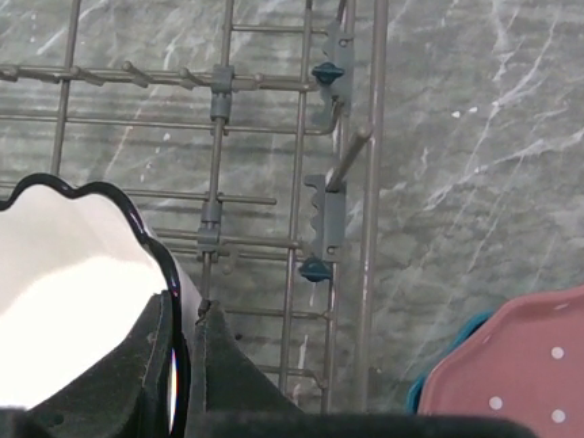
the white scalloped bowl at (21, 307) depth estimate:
203 millimetres
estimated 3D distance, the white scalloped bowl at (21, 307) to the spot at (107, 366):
129 millimetres
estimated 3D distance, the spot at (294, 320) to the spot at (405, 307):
63 millimetres
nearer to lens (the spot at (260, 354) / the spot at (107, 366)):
the spot at (107, 366)
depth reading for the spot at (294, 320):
339 millimetres
